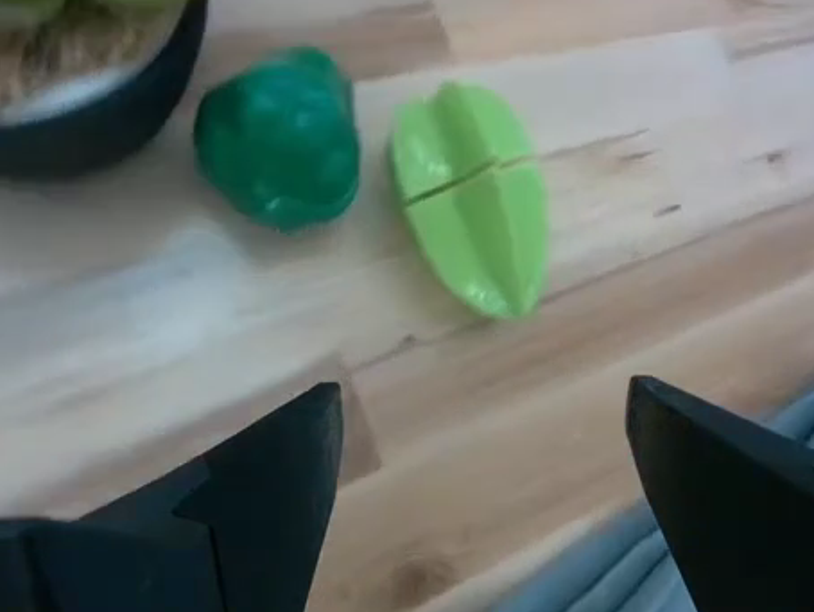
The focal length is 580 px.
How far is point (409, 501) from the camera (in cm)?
18.6
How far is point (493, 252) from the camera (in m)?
0.184
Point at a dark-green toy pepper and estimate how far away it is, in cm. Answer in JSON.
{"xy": [273, 133], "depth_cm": 15.7}
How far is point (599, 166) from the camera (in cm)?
24.4
